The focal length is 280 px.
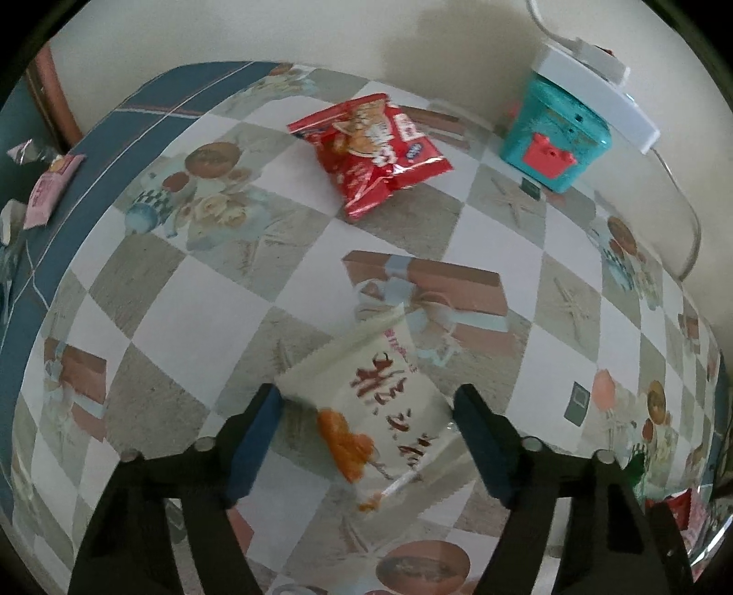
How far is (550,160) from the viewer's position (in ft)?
0.557

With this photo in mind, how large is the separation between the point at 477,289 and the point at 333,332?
8.4cm

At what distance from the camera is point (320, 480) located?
11.1cm

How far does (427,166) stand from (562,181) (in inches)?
5.73

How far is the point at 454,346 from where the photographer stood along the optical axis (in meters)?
0.139

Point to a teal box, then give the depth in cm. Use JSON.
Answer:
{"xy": [552, 142], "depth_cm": 15.4}

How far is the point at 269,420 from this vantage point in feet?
0.309

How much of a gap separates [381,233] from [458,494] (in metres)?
0.147

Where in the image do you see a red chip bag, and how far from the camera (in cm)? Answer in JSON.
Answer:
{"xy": [371, 146], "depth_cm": 13.3}

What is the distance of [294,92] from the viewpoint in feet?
0.677

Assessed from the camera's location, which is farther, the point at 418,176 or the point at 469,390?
the point at 418,176

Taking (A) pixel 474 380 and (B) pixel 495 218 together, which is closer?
(A) pixel 474 380

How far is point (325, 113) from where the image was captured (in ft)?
0.491

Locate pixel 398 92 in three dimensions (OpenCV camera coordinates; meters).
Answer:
(0.034, -0.228, 0.220)

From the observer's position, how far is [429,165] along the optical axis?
147mm

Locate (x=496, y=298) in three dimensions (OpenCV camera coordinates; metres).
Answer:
(0.076, -0.009, 0.151)

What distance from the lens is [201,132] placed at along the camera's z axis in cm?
17.9

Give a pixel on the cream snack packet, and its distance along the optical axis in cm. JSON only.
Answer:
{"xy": [380, 403], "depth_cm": 10.5}

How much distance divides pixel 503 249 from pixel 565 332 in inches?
2.72

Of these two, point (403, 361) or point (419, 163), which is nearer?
point (403, 361)
